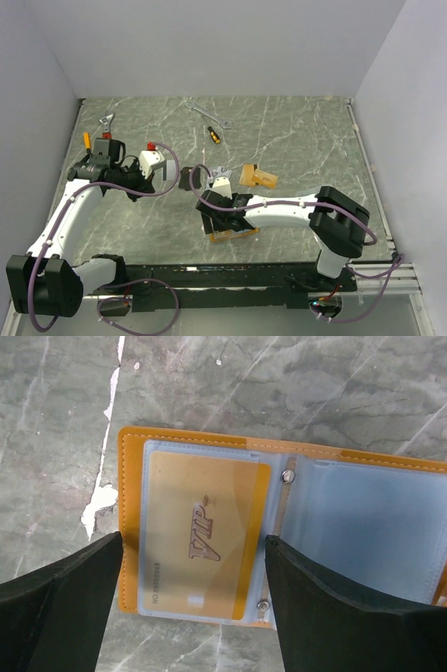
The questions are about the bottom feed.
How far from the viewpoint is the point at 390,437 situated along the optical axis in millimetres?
142

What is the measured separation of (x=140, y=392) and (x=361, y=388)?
0.10 metres

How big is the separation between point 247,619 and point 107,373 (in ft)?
0.46

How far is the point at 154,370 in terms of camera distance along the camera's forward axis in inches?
5.22

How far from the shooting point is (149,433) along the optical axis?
0.446ft

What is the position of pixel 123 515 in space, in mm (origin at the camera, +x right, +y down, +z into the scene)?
(-50, 6, 149)

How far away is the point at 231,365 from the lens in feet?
0.43

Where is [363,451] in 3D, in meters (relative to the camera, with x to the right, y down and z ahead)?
(0.064, -0.024, 0.144)

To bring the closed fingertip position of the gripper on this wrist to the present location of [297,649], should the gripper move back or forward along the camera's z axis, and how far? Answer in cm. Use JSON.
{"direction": "back", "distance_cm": 5.0}

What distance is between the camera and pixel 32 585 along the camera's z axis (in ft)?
0.26

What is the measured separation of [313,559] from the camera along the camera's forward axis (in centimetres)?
15.2

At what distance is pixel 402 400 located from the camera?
13.7 cm

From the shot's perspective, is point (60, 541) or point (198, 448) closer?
point (198, 448)

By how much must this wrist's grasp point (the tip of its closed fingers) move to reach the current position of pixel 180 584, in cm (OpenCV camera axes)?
(-0.7, 2.3, 0.7)

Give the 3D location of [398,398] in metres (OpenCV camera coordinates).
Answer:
(0.076, -0.046, 0.136)

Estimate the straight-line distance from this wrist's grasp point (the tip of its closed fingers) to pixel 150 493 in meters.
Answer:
0.03

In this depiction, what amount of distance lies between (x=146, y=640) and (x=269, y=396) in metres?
0.15

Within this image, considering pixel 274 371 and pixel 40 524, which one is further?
pixel 40 524

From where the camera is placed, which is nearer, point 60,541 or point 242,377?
point 242,377

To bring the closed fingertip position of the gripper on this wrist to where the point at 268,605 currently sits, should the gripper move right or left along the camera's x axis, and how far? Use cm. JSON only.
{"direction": "right", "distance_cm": 4.0}

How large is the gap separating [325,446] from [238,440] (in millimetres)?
39

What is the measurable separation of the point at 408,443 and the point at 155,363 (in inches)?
4.72

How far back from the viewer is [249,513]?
0.14m

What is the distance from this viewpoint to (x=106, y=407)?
0.452ft

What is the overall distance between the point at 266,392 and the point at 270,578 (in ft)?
0.27
